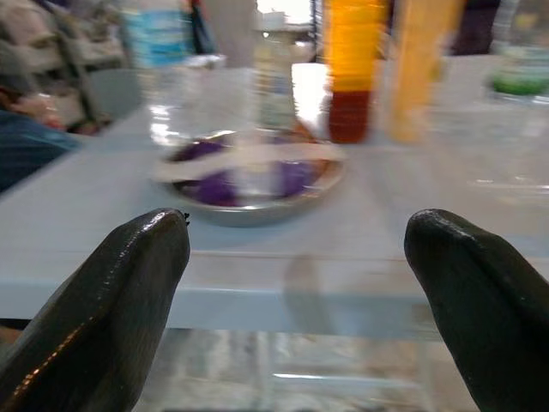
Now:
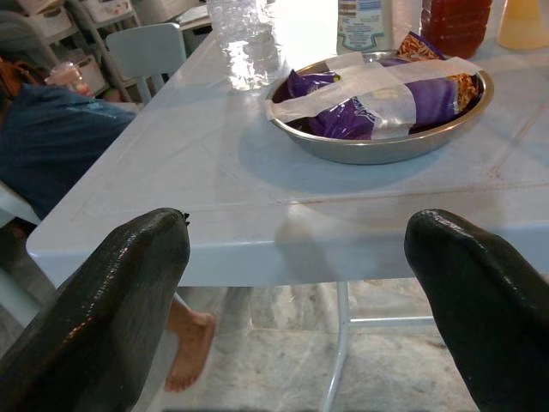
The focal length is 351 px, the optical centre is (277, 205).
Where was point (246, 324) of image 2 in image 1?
[177, 371]
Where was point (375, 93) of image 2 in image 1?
[248, 166]
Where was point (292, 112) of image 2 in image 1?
[179, 175]
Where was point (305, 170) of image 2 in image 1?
hidden
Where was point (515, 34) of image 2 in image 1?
[398, 129]
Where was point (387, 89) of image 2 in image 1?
[255, 165]
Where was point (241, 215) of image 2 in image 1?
hidden
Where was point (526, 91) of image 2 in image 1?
[384, 178]
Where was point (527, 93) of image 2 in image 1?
[384, 181]
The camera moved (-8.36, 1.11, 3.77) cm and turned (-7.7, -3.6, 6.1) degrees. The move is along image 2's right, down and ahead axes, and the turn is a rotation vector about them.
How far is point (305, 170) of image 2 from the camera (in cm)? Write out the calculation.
In image 1: hidden, so can't triangulate
Depth ≈ 25.4 cm
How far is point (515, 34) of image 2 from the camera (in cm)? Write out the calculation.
In image 1: (398, 129)
Lens distortion: small
With the camera's turn undone = (398, 129) rotated by (7.7, 3.6, -6.1) degrees = (417, 61)
Disparity in x = 417 − 515 = -98 px
Pixels from centre = 417 − 277 = 140 px
Depth = (focal length × move right − pixels from centre × move ahead) / disparity = (351 × (-8.36) − 140 × 3.77) / (-98) = (-2934.36 − 527.8) / (-98) = -3462.16 / (-98) = 35.3 cm
